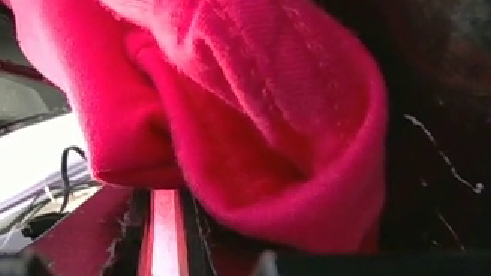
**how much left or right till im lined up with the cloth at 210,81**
0.7 centimetres to the right

